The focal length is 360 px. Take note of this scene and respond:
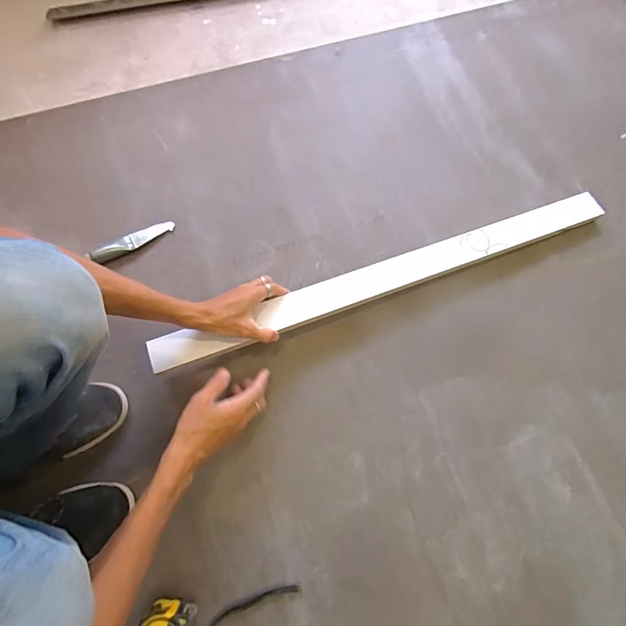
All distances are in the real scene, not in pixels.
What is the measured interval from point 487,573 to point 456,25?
3.617 feet

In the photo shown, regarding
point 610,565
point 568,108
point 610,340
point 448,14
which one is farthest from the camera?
point 448,14

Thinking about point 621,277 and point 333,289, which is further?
point 621,277

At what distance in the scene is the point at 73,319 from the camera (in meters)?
0.250

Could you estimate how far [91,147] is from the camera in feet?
2.267

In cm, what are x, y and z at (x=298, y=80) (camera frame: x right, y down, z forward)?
(-3.1, -49.1, 76.5)

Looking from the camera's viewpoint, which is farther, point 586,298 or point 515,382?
point 586,298

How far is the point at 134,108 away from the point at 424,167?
59.0cm

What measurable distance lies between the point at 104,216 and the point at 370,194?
0.491 meters

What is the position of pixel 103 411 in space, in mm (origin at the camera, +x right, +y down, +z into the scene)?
(-312, 147, 536)

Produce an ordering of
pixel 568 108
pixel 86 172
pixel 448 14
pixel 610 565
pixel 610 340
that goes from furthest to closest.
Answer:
pixel 448 14 → pixel 568 108 → pixel 86 172 → pixel 610 340 → pixel 610 565

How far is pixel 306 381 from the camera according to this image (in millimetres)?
568

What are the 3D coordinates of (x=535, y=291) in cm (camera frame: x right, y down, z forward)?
(39.7, -3.9, 64.4)

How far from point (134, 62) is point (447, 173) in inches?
27.45

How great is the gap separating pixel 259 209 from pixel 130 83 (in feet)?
1.390

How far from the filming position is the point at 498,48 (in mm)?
837

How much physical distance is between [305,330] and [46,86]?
0.765 metres

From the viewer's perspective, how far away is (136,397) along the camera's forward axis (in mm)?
563

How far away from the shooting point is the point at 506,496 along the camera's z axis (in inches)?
20.89

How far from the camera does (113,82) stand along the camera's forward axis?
0.757 meters

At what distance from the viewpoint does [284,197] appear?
0.680 meters

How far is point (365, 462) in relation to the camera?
0.537 meters
